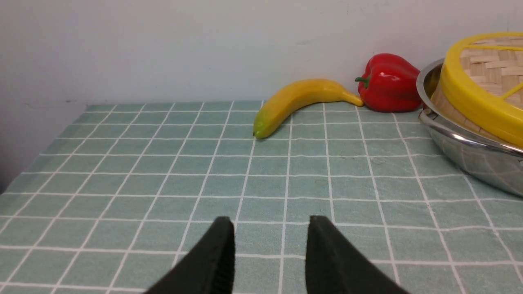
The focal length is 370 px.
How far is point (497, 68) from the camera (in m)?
0.379
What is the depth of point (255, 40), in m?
0.537
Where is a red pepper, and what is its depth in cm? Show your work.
Location: (387, 90)
Edges: (385, 53), (390, 112)
Span in pixels = √((390 - 385)² + (112 - 53)²) = 59 px
Real span ≈ 8.1 cm
Depth = focal length × real span / span in pixels = 370 × 8.1 / 59 = 50.8 cm
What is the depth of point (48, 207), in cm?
38.3
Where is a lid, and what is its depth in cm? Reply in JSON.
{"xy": [482, 74], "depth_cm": 37.8}
